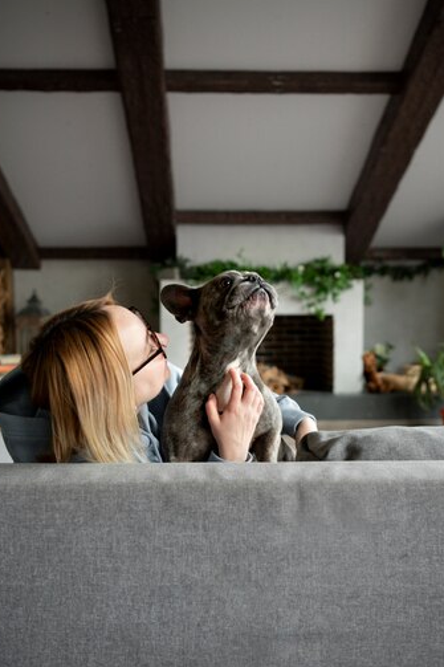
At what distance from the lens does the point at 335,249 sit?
21.5 feet

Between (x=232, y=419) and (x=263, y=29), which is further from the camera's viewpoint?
(x=263, y=29)

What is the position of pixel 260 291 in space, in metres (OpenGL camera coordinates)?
(0.07, 0.08, -1.23)

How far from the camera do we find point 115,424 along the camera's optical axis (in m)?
1.05

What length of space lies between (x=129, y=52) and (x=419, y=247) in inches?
157

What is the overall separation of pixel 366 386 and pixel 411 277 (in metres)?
1.54

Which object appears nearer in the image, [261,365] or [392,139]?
[392,139]

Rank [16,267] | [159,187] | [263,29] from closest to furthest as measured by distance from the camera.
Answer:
1. [263,29]
2. [159,187]
3. [16,267]

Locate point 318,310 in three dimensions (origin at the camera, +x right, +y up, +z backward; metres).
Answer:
(0.96, 0.22, -6.34)

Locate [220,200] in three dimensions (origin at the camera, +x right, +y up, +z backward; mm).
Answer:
(-11, 1284, -6303)

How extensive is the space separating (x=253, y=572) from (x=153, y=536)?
14 centimetres

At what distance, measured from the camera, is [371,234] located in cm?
639

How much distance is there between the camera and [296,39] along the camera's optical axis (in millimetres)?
4536

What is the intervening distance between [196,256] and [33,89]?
2259 millimetres

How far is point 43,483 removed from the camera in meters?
0.85

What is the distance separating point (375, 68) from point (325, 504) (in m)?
4.59

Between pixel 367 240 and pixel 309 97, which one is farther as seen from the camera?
pixel 367 240

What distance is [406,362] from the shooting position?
293 inches

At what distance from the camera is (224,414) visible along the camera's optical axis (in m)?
1.20

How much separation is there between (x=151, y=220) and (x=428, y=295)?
3.28 meters

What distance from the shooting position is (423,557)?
827 millimetres

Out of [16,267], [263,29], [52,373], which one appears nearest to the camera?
[52,373]

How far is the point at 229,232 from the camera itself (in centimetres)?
655
